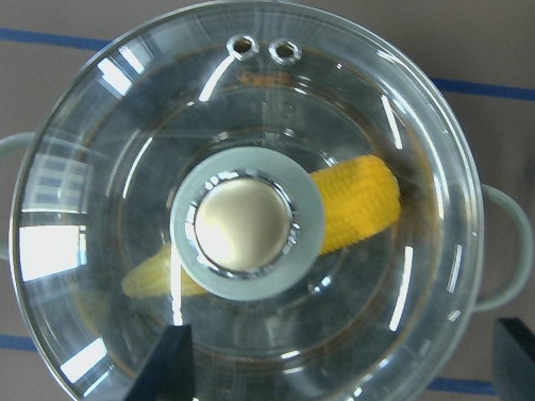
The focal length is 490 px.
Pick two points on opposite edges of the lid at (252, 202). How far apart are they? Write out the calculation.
Physical size ≈ 24.0 cm
Endpoints: (14, 202), (480, 202)
Apparent size = 480 - 14 = 466 px
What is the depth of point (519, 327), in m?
0.138
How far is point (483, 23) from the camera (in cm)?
41.0
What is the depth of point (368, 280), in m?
0.303
